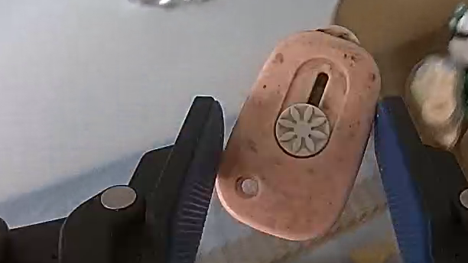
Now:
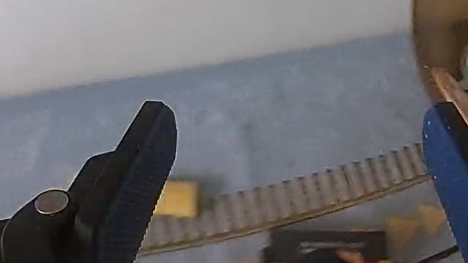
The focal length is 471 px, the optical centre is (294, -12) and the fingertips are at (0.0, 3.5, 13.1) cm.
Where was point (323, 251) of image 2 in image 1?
out of view
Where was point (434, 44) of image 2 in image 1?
[382, 74]
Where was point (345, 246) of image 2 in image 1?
out of view
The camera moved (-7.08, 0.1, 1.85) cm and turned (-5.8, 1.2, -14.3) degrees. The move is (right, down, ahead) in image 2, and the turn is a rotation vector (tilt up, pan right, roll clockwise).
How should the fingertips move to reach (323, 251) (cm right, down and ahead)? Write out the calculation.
In image 1: out of view, so can't triangulate
Estimated depth ~ 24.4 cm
Right of the camera ~ 1.7 cm
Down from the camera ~ 15.3 cm
Offset = (right, down, depth) - fingertips = (1.7, 15.3, 24.4) - (0.0, 3.5, 13.1) = (1.7, 11.8, 11.3) cm
Is that point where the fingertips would close? no
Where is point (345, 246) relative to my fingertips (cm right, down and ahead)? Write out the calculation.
In image 1: out of view, so can't triangulate
Estimated depth ~ 26.4 cm
Right of the camera ~ 3.2 cm
Down from the camera ~ 16.2 cm
Offset = (right, down, depth) - fingertips = (3.2, 16.2, 26.4) - (0.0, 3.5, 13.1) = (3.2, 12.7, 13.3) cm
Is that point where the fingertips would close? no
